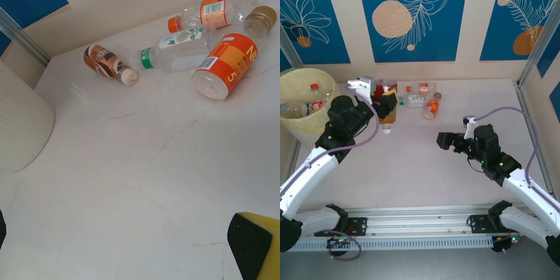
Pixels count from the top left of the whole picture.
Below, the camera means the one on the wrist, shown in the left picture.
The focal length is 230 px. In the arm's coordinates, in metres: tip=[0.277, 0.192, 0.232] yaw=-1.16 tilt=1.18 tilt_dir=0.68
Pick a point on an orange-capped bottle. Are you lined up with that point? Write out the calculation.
Orange-capped bottle: at (207, 13)
Going straight down, the gripper lands at: (228, 274)
Offset right in the picture ≈ 0.085 m (measured in the arm's xy plane; from this camera angle, the point appears left of the landing spot)
Offset up in the picture ≈ 0.386 m
Picture right, in the arm's axes = (cos(yaw), sin(yaw)) = (cos(-1.16), sin(-1.16)) = (0.399, -0.917)
Picture up, in the arm's axes = (-sin(yaw), cos(yaw)) = (0.917, 0.399)
Move = offset right * picture right + offset up * picture up = 0.085 * (0.399, -0.917) + 0.386 * (0.917, 0.399) = (0.388, 0.076) m
New position = tip + move = (0.277, 0.192) + (0.388, 0.076) = (0.665, 0.268) m
Distance to move = sqrt(0.388^2 + 0.076^2) = 0.395 m
Lined up (within 0.02 m)? 0.395 >= 0.02, so no
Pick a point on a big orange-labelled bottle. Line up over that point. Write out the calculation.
Big orange-labelled bottle: at (225, 64)
Going straight down, the gripper lands at: (228, 274)
Offset right in the picture ≈ 0.074 m
Offset up in the picture ≈ 0.238 m
Picture right, in the arm's axes = (cos(yaw), sin(yaw)) = (cos(-1.16), sin(-1.16)) = (0.399, -0.917)
Picture up, in the arm's axes = (-sin(yaw), cos(yaw)) = (0.917, 0.399)
Move = offset right * picture right + offset up * picture up = 0.074 * (0.399, -0.917) + 0.238 * (0.917, 0.399) = (0.248, 0.027) m
New position = tip + move = (0.277, 0.192) + (0.248, 0.027) = (0.525, 0.219) m
Distance to move = sqrt(0.248^2 + 0.027^2) = 0.249 m
Lined up before the move (within 0.02 m)? 0.249 >= 0.02, so no
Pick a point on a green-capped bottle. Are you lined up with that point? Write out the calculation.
Green-capped bottle: at (178, 48)
Going straight down, the gripper lands at: (228, 274)
Offset right in the picture ≈ 0.023 m (measured in the arm's xy plane; from this camera angle, the point appears left of the landing spot)
Offset up in the picture ≈ 0.330 m
Picture right, in the arm's axes = (cos(yaw), sin(yaw)) = (cos(-1.16), sin(-1.16)) = (0.399, -0.917)
Picture up, in the arm's axes = (-sin(yaw), cos(yaw)) = (0.917, 0.399)
Move = offset right * picture right + offset up * picture up = 0.023 * (0.399, -0.917) + 0.330 * (0.917, 0.399) = (0.312, 0.111) m
New position = tip + move = (0.277, 0.192) + (0.312, 0.111) = (0.589, 0.303) m
Distance to move = sqrt(0.312^2 + 0.111^2) = 0.331 m
Lined up (within 0.02 m)? 0.331 >= 0.02, so no
